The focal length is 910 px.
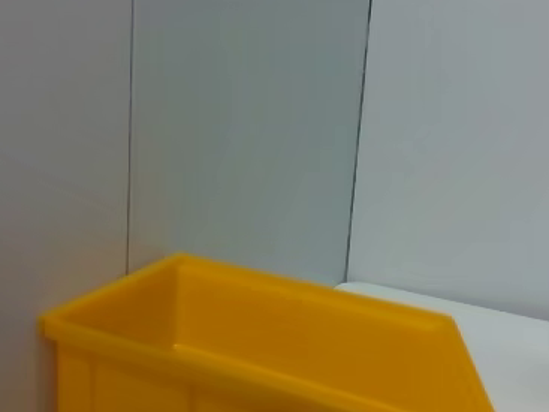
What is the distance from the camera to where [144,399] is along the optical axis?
457 mm

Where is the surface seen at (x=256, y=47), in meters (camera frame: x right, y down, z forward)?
(-0.013, -0.115, 0.661)

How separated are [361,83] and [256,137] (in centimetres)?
23.0

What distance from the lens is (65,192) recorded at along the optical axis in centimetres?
47.9

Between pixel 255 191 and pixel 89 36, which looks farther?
pixel 255 191

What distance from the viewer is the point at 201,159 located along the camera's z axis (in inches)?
24.10

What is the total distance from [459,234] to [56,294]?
503 millimetres

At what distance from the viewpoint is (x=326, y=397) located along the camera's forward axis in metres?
0.552

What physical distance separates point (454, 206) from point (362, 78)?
0.492ft

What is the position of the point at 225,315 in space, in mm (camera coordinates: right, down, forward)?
(-31, 69, 576)

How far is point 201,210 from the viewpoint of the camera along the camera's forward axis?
2.048 ft

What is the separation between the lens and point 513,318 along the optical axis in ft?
2.824

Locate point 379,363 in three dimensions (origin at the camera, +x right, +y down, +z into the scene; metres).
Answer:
(0.060, 0.091, 0.536)

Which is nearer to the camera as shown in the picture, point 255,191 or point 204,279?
point 204,279

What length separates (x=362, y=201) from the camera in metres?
0.920

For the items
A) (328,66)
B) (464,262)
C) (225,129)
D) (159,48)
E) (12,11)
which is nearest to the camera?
(12,11)

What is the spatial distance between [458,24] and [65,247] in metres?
0.495

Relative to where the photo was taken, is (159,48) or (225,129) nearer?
(159,48)

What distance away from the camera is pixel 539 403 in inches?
27.33

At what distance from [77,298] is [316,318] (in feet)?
0.471

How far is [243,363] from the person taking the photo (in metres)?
0.575

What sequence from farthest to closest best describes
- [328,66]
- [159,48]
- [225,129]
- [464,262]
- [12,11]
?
[464,262] → [328,66] → [225,129] → [159,48] → [12,11]

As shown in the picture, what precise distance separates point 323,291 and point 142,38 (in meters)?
0.184
